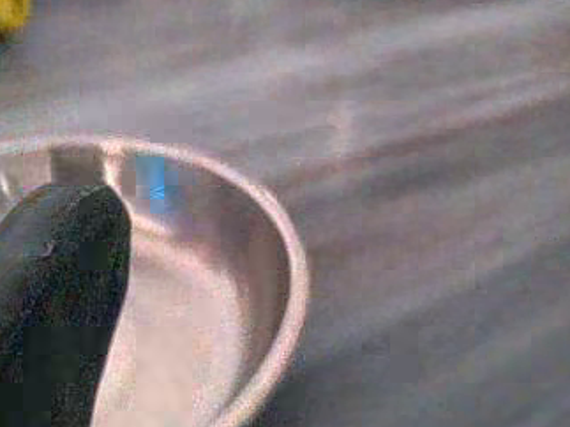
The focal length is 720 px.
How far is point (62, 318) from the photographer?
78mm

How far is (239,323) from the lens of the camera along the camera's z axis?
0.207 m

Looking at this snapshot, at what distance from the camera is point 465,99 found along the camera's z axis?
13.64 inches

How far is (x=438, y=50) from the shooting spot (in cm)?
40.1

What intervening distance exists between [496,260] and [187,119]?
0.524ft

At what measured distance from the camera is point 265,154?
303 mm

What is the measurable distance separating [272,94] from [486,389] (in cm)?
20.1

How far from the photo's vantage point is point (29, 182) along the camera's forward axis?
0.787 ft

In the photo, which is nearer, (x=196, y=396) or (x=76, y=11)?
(x=196, y=396)

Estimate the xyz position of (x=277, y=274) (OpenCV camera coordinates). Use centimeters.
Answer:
(-0.2, 1.7, 20.5)

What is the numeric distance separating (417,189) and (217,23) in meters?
0.216

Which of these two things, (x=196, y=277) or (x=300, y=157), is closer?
(x=196, y=277)

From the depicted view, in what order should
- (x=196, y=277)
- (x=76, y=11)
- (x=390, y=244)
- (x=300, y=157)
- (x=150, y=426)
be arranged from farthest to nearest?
1. (x=76, y=11)
2. (x=300, y=157)
3. (x=390, y=244)
4. (x=196, y=277)
5. (x=150, y=426)

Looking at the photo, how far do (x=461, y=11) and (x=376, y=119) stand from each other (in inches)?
6.60

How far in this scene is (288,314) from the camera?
18.2 cm

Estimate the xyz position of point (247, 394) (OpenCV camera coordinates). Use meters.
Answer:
(-0.008, 0.039, 0.155)

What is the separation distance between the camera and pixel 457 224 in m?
0.259

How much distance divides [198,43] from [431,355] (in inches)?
10.44

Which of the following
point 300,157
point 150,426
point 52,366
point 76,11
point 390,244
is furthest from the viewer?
point 76,11

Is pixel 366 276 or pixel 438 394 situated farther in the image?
pixel 366 276

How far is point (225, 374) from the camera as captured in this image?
0.194m

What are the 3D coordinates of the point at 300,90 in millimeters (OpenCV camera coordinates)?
(8, -62, 357)

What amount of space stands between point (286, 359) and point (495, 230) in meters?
0.120
